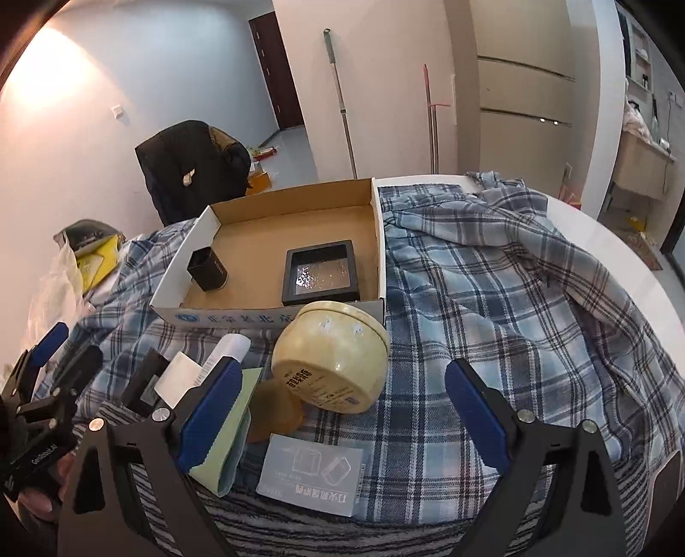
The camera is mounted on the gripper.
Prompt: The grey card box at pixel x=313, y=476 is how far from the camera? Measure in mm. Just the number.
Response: 130

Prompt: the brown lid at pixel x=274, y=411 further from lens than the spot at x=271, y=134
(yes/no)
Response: No

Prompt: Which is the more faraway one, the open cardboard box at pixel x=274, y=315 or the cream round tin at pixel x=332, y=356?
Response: open cardboard box

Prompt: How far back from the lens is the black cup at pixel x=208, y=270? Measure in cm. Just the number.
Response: 26

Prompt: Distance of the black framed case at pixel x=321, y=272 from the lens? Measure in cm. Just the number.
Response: 26

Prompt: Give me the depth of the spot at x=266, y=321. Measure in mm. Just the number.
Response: 220

